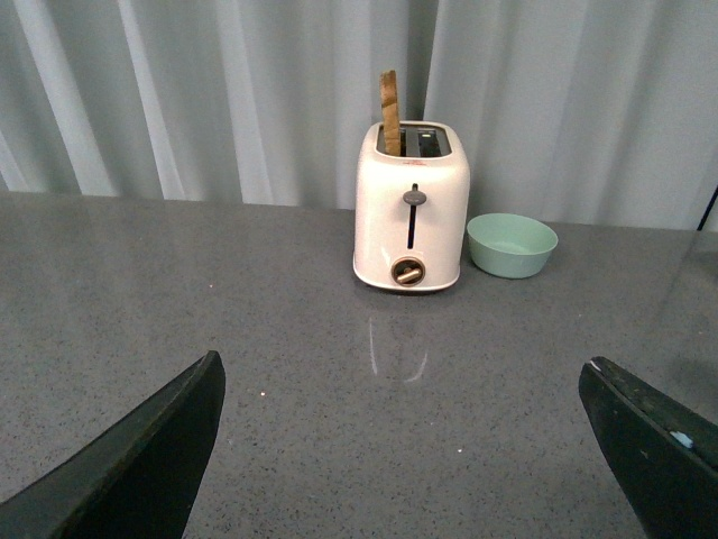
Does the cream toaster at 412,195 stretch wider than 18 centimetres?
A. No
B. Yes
A. No
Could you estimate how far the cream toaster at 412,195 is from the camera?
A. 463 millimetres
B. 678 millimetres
A. 463 millimetres
